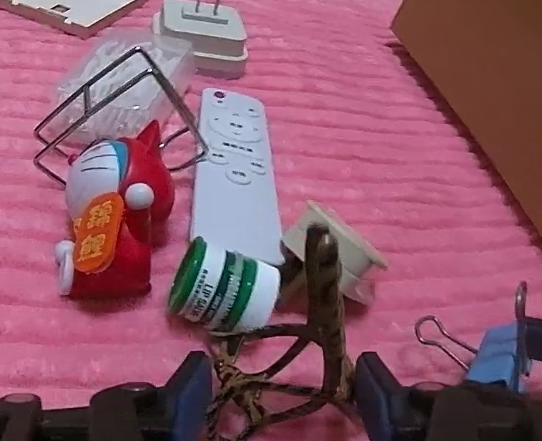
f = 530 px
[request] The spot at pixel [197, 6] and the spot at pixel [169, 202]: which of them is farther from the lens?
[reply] spot at pixel [197, 6]
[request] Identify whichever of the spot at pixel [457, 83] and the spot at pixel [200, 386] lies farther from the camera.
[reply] spot at pixel [457, 83]
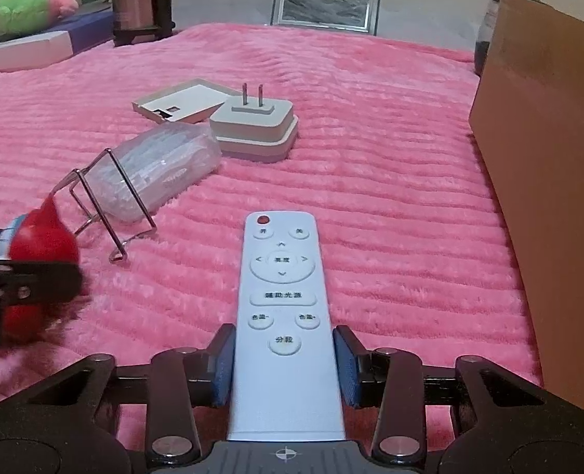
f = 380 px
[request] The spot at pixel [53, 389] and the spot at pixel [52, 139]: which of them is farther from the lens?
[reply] spot at pixel [52, 139]
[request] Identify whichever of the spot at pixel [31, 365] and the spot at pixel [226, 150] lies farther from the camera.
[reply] spot at pixel [226, 150]
